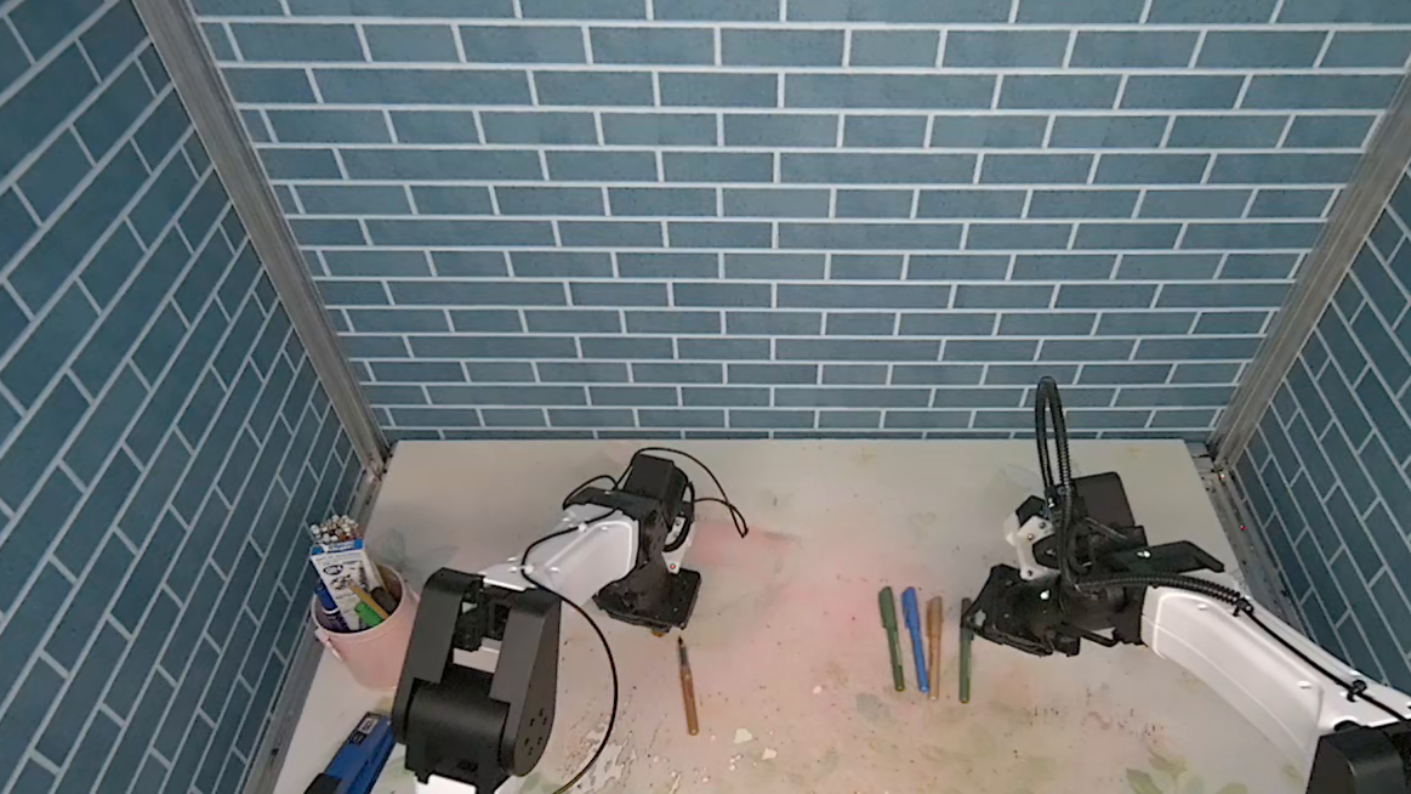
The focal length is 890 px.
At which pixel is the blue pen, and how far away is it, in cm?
(909, 602), 106.8 cm
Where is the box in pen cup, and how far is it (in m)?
(337, 549), 0.870 m
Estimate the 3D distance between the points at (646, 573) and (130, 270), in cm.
53.3
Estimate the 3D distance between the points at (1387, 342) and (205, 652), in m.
1.27
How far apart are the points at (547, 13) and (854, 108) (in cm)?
30.8
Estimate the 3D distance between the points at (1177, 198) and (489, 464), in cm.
91.4
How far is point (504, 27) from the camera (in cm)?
85.1
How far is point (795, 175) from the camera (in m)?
0.97
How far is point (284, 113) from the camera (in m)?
0.92
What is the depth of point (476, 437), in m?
1.27
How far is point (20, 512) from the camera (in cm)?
67.2
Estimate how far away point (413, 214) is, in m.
1.00
